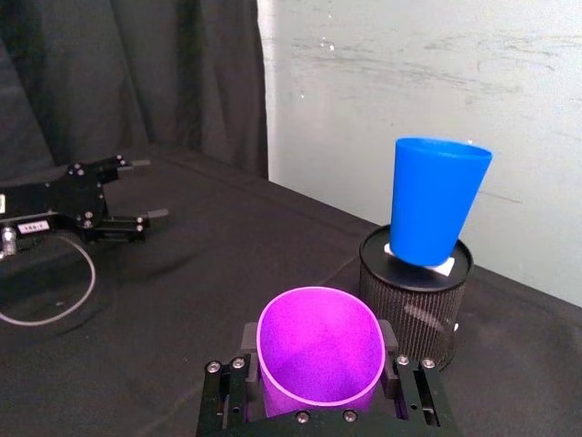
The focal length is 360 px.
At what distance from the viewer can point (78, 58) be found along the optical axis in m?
0.664

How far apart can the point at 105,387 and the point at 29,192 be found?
0.184m

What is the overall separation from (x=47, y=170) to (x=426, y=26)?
0.750 meters

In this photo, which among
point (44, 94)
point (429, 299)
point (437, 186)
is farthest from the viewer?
point (44, 94)

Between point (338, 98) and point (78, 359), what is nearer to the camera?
point (78, 359)

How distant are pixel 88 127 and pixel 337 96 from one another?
0.530 meters

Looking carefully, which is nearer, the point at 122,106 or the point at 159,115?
the point at 122,106

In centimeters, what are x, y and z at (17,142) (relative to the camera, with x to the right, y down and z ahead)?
(-49.7, -14.0, 64.6)

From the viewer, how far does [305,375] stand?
17.5 cm

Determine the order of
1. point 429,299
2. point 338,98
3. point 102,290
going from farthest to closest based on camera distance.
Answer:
point 338,98, point 102,290, point 429,299

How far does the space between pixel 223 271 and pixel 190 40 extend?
0.592 m

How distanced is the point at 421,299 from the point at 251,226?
29.7 centimetres

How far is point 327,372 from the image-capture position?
0.173 m

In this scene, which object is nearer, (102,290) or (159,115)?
(102,290)

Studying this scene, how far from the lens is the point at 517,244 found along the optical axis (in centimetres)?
65.9

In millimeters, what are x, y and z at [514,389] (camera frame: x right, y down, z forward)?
(178, 136, 283)

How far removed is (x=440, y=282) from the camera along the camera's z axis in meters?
0.248

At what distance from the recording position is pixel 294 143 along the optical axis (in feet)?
3.119

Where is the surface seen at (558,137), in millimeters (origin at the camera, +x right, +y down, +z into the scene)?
(417, -127, 550)

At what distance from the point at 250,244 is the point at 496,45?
494 millimetres

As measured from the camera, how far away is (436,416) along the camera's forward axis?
12.0cm

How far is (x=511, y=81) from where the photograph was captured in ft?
1.852

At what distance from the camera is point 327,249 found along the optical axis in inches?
17.70
